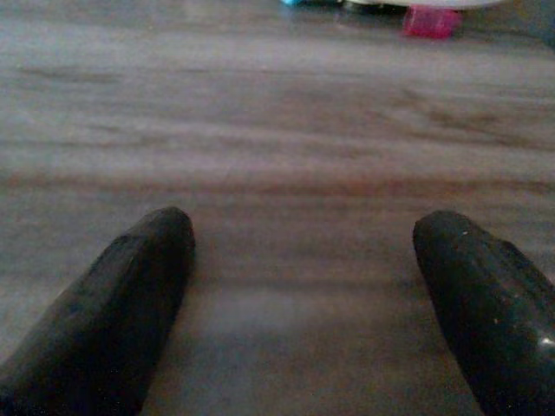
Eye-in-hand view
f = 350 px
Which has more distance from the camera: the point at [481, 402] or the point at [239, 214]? the point at [239, 214]
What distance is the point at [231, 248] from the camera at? 101 millimetres
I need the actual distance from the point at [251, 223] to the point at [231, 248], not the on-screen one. 11 millimetres
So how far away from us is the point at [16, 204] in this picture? 105 millimetres
